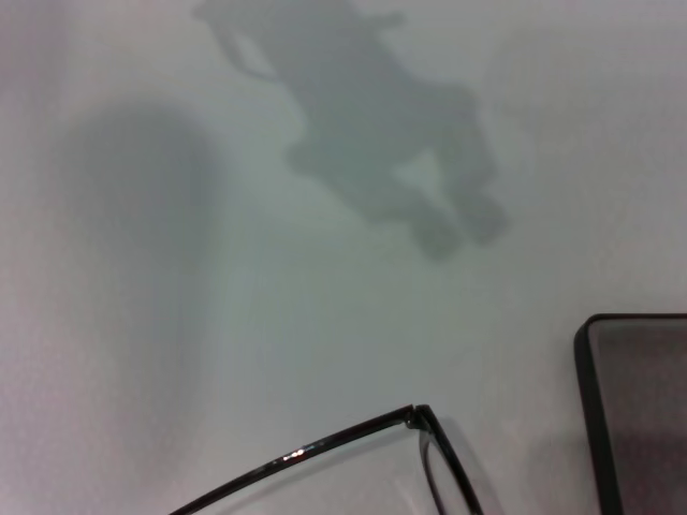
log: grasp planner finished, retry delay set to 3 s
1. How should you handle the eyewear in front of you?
Grip the frame gently and avoid touching the lenses or straining the hinge.
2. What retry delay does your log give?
3 s
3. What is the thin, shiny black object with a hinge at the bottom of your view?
A pair of glasses
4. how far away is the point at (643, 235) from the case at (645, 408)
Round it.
0.07 meters
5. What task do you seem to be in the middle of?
Possibly picking up or moving items on a pale surface
